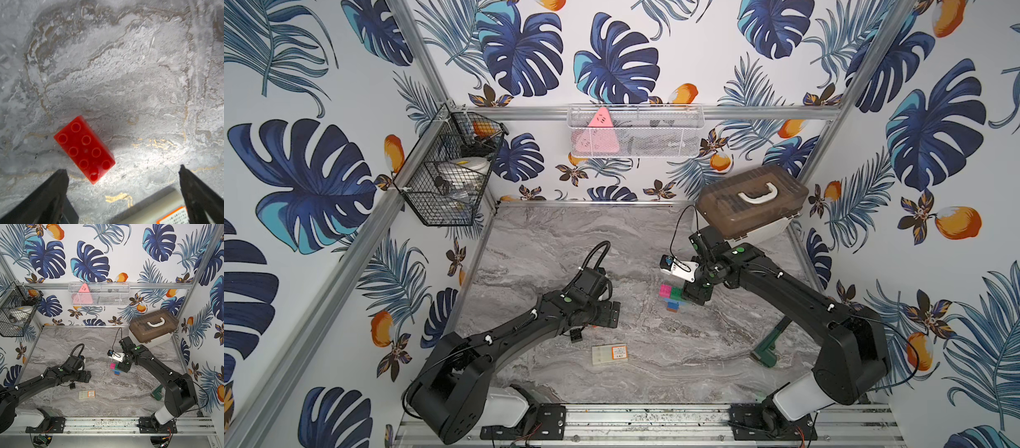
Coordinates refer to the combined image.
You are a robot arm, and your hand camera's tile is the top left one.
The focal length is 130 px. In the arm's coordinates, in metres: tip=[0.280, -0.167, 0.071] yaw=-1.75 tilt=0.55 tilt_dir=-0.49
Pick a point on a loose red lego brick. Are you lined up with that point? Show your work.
Loose red lego brick: pixel (84, 149)
Where the gripper would land: (114, 152)
Offset right in the image ≈ -0.035 m
Offset up in the image ≈ 0.011 m
Image right, in the arm's axes = (cos(yaw), sin(yaw)) = (cos(-1.75), sin(-1.75)) = (-0.178, -0.984)
Image up, in the arm's axes = (-sin(yaw), cos(yaw)) = (0.984, -0.178)
Move = offset right · image right + offset up · image up = -0.035 · (-0.178, -0.984) + 0.011 · (0.984, -0.178) = (0.017, 0.032) m
Target = tip + move = (0.280, -0.167) + (0.017, 0.032) = (0.297, -0.135) m
Length of the move = √(0.017² + 0.032²) = 0.036 m
Lined up (within 0.02 m)? 0.036 ≥ 0.02, so no
